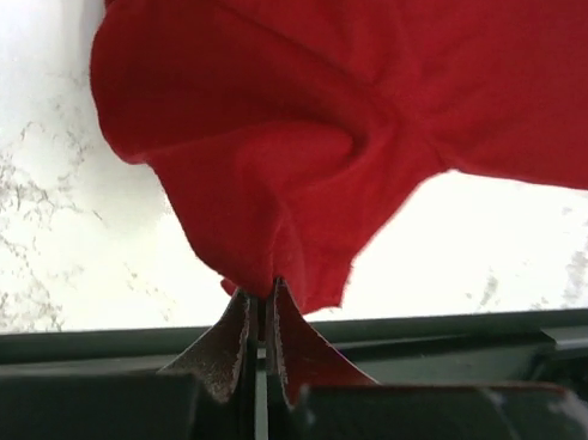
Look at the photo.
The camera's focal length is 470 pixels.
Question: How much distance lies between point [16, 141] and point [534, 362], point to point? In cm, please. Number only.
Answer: 45.8

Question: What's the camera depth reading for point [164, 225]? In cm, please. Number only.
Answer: 22.3

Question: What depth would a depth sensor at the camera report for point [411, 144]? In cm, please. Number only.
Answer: 26.5

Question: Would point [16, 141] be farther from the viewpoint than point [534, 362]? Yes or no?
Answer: No.

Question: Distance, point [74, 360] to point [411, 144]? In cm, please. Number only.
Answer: 21.4

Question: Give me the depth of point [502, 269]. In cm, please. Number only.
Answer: 36.1

